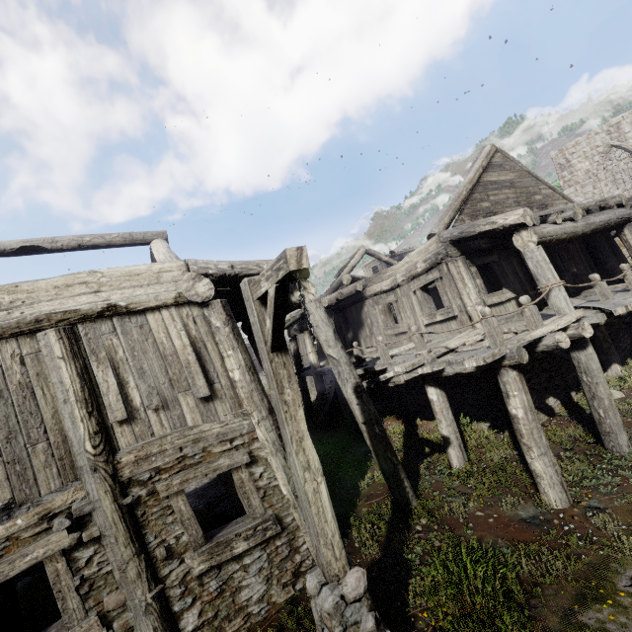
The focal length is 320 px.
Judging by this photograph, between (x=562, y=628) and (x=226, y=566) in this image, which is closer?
(x=562, y=628)

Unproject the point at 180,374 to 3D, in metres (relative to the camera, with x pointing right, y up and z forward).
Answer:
(-2.28, -0.98, 5.30)

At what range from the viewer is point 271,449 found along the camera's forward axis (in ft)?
18.0

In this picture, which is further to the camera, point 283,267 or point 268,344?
point 268,344

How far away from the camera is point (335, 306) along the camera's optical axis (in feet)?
52.3

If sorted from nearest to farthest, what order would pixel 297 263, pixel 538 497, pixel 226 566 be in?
pixel 297 263
pixel 226 566
pixel 538 497

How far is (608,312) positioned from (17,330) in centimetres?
1075

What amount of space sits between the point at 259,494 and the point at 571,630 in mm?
4222

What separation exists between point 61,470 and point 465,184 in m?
12.4

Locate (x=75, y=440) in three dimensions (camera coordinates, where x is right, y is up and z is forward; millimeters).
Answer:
(-3371, -1751, 4430)

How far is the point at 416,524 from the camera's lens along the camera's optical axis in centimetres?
590

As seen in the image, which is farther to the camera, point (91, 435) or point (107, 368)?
point (107, 368)

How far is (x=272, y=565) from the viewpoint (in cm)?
509

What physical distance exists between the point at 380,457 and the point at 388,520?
1.21m

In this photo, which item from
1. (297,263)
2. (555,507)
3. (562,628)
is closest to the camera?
(297,263)

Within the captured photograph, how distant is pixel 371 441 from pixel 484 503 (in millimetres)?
2296

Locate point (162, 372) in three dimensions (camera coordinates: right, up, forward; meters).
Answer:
(-2.53, -0.93, 5.20)

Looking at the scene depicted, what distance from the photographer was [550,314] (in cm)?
850

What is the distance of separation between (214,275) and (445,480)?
6659 millimetres

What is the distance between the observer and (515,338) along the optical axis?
6160mm

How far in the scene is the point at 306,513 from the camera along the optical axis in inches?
145

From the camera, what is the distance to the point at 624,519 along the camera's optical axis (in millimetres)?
4750

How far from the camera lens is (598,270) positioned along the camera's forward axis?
1361cm
